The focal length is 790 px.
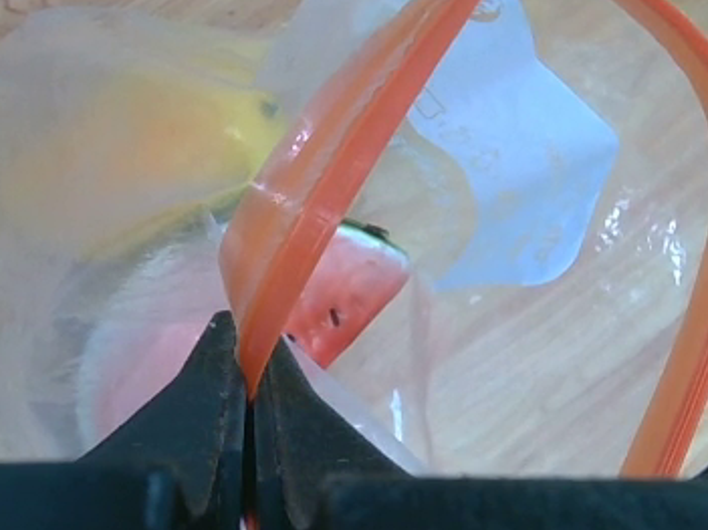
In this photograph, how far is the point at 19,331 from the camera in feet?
1.038

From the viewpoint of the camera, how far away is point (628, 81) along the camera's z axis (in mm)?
419

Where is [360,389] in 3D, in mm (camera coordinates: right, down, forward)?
(2, 57, 366)

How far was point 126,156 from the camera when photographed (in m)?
0.312

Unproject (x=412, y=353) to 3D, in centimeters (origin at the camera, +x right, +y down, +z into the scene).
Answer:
(2.6, 4.1, 37.5)

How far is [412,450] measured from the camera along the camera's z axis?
0.372m

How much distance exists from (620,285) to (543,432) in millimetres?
83

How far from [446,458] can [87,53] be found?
24.6 cm

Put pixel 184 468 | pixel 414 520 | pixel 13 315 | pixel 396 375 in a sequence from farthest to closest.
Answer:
pixel 396 375 → pixel 13 315 → pixel 184 468 → pixel 414 520

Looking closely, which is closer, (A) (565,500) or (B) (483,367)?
(A) (565,500)

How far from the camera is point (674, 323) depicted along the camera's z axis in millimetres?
417

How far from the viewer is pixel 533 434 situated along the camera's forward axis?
391 mm

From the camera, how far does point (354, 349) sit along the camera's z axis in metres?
0.366

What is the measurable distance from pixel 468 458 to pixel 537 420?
0.039 meters

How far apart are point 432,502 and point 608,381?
1.284ft

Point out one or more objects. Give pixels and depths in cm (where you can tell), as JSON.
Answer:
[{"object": "orange-red zipper", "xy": [372, 121]}, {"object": "mango", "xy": [150, 142], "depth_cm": 31.0}, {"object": "watermelon slice", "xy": [349, 303]}, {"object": "bag", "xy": [543, 154]}]

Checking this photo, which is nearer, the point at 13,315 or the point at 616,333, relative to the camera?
the point at 13,315

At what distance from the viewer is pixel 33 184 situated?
12.61 inches
